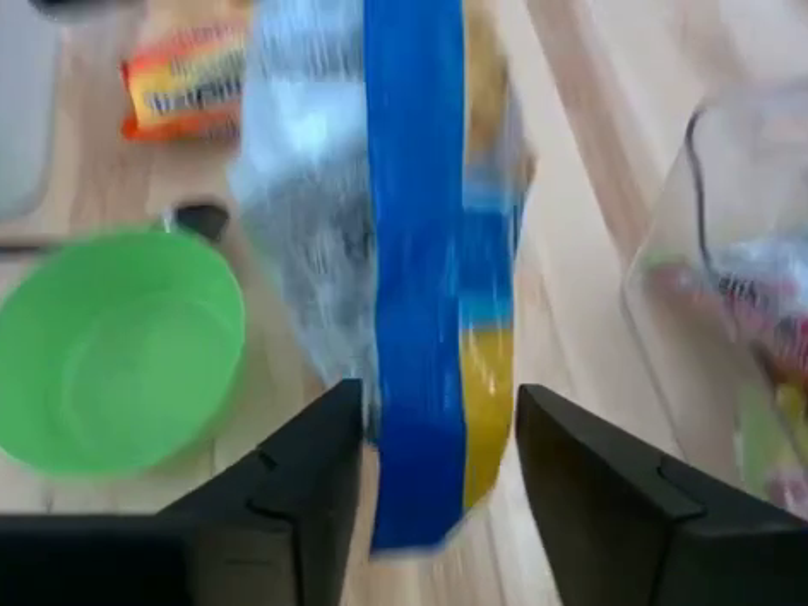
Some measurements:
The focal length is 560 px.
Question: After a 180-degree roll of the camera about its lens axis, is the ramen packet at (380,172) pictured to the left or right of the spoon at (202,216)?
Answer: left

Question: Between the spoon at (202,216) and the ramen packet at (380,172), which has the larger pixel column number, counting from the image's left edge: the spoon at (202,216) or the ramen packet at (380,172)?
Answer: the ramen packet

